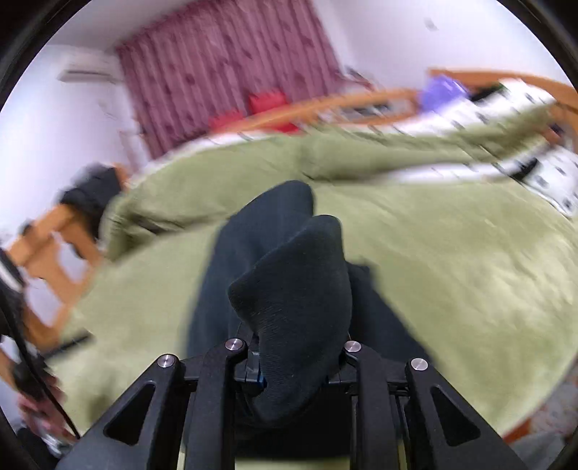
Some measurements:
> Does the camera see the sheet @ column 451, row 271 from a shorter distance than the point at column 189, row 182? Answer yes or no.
yes
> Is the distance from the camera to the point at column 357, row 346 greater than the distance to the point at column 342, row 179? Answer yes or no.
no
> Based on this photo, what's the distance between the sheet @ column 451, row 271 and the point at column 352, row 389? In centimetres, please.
29.8 centimeters
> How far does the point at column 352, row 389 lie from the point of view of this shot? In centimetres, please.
6.7 centimeters
